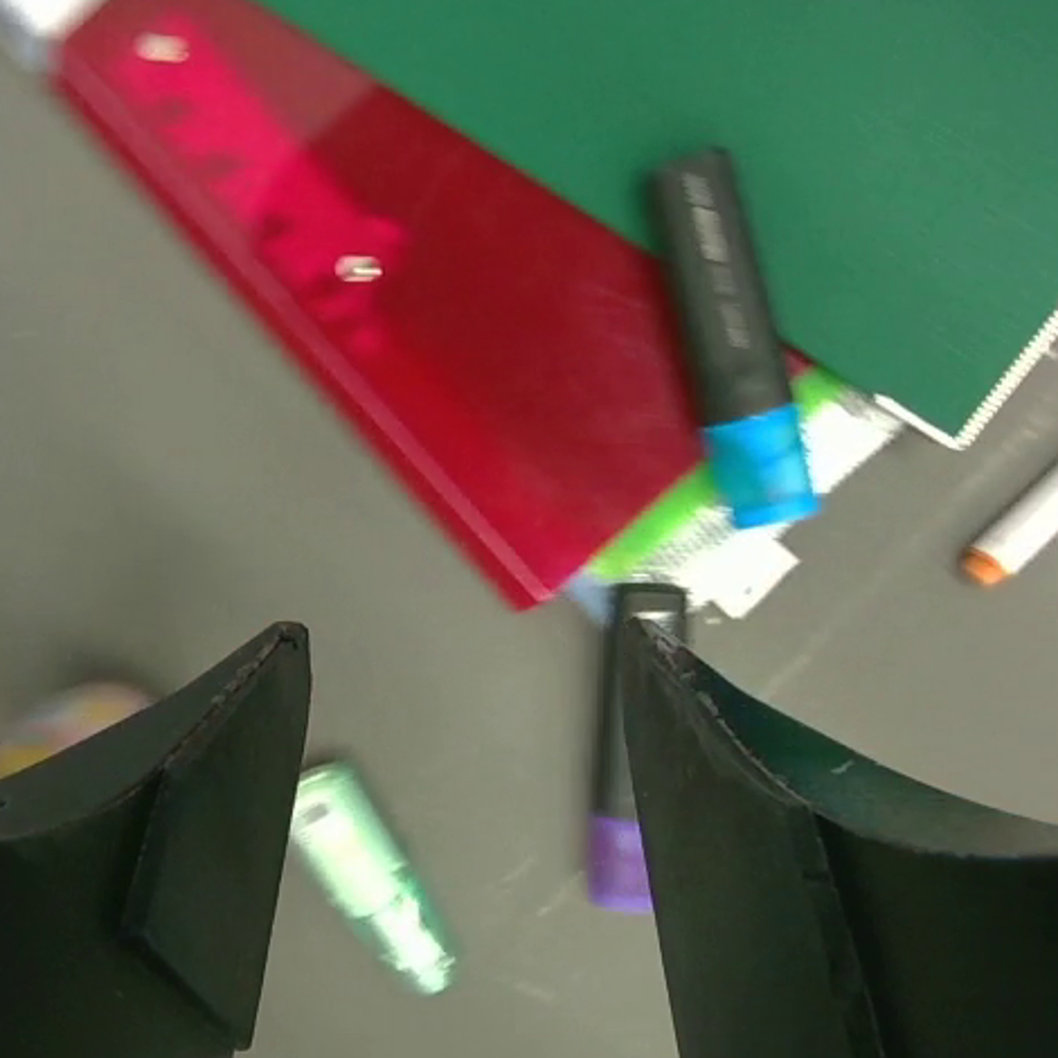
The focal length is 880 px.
| depth of the pale green marker at pixel (374, 879) (mm) | 281 |
| depth of the table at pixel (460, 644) (mm) | 285 |
| depth of the red folder (mm) | 260 |
